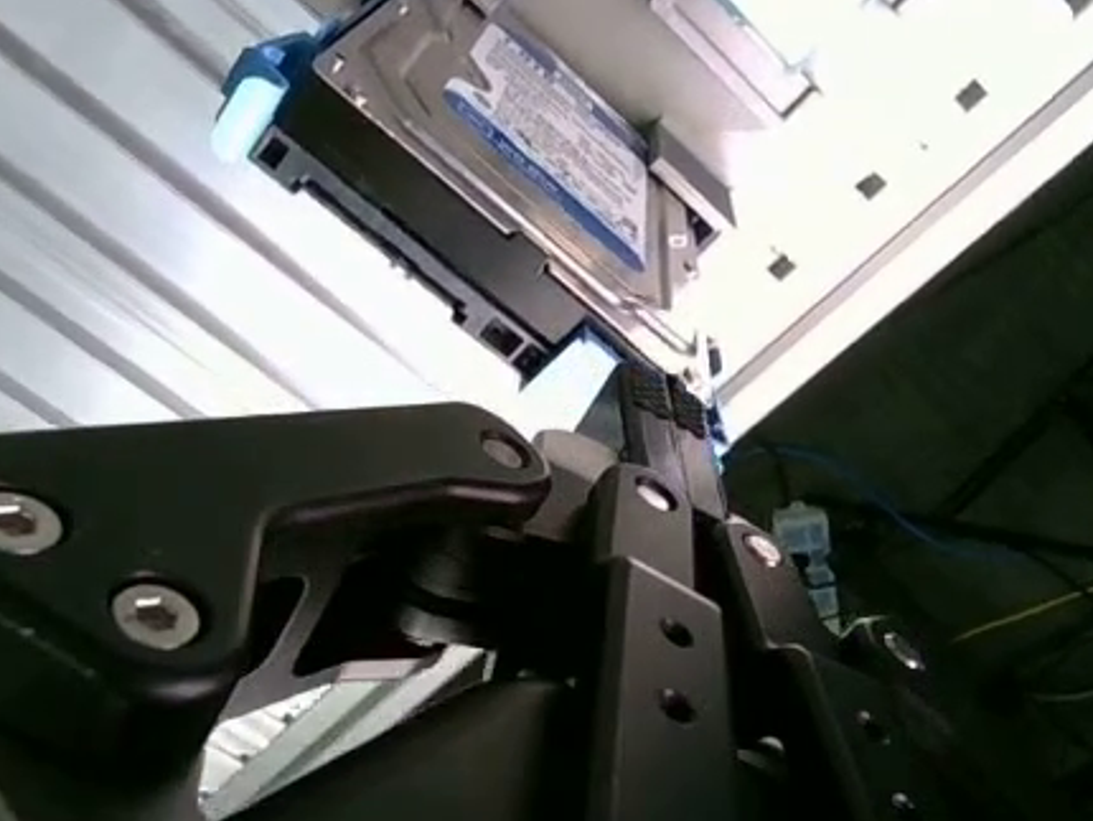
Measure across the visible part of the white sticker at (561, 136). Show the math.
True size ≈ 5.8 cm
Opposite edges: (470, 54), (646, 212)
Apparent size = √((646 - 470)² + (212 - 54)²) = 237 px
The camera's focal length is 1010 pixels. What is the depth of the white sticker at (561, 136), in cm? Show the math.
Distance = focal length × true size / apparent size = 1010 × 5.8 / 237 = 24.7 cm
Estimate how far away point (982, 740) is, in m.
0.109
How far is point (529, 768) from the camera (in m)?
0.081
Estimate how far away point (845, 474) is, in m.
1.339
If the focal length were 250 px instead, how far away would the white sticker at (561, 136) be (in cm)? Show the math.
Distance = focal length × true size / apparent size = 250 × 5.8 / 237 = 6.1 cm
